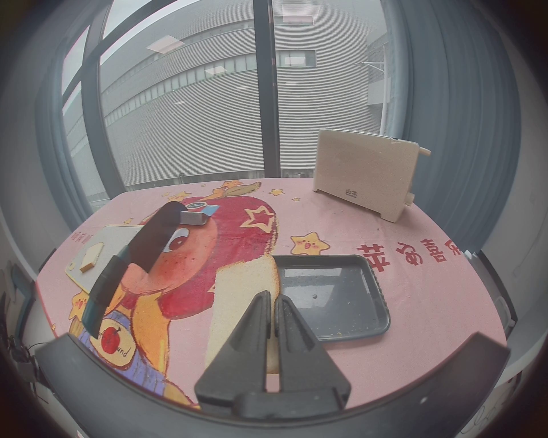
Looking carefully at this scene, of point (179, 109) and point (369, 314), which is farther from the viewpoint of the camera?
point (179, 109)

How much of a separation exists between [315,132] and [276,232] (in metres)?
0.623

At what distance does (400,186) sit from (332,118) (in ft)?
1.839

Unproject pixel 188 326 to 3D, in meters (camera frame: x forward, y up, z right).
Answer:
(0.131, -0.120, -0.094)

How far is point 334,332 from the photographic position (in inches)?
4.66

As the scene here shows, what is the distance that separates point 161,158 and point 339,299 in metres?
1.256

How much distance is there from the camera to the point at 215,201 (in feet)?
1.225

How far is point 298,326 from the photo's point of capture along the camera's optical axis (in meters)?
0.061

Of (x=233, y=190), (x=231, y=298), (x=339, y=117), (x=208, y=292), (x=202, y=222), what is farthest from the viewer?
(x=339, y=117)

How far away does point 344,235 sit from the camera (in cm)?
24.2

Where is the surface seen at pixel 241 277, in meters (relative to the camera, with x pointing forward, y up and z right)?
(0.103, -0.042, -0.023)

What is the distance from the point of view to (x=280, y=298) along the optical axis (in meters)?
0.083

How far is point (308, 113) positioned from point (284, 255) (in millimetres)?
690

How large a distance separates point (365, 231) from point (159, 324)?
1.121 feet

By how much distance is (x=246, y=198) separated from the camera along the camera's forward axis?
0.375 meters

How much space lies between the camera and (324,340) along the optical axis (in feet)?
0.367

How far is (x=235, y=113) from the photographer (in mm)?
706

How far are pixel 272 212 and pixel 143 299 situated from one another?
27.4cm

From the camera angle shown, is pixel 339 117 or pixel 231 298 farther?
pixel 339 117

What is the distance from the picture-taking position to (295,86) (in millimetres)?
525

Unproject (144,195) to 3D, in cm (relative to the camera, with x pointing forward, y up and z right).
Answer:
(47.0, 9.3, -50.2)

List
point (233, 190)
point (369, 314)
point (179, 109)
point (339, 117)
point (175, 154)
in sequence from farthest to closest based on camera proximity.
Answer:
point (175, 154) > point (179, 109) > point (339, 117) > point (233, 190) > point (369, 314)
